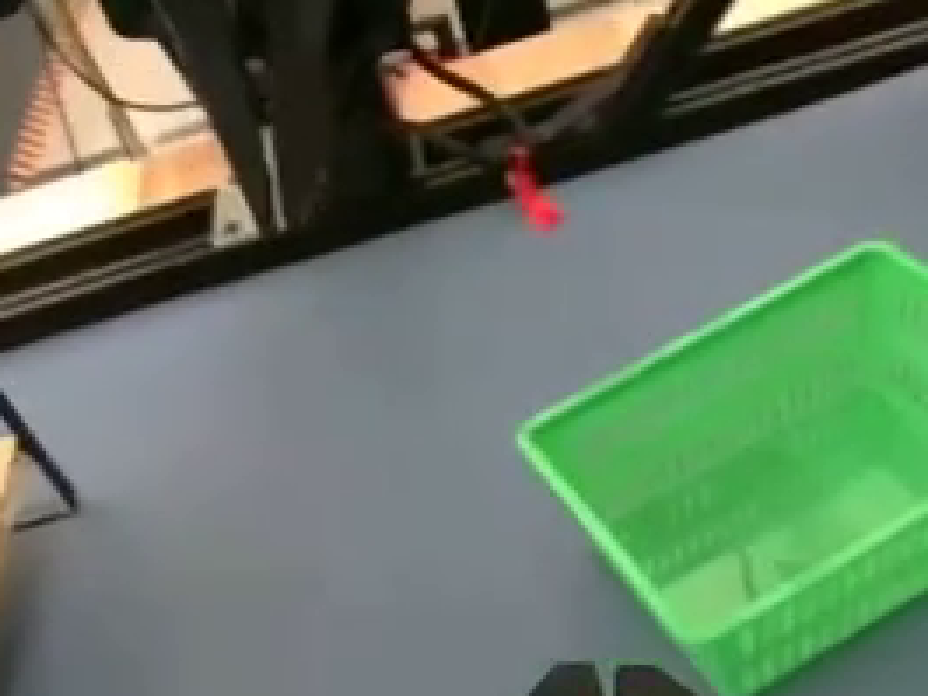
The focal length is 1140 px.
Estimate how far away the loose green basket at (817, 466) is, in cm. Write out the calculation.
Real size ≈ 11.7 cm
Edge pixels: (748, 303), (924, 593)
Apparent size = √((924 − 748)² + (593 − 303)²) = 339 px
Depth = focal length × real size ÷ apparent size = 1140 × 11.7 ÷ 339 = 39.3 cm
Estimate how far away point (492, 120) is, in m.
0.603
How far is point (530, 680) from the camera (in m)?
0.379
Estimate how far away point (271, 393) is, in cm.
51.6
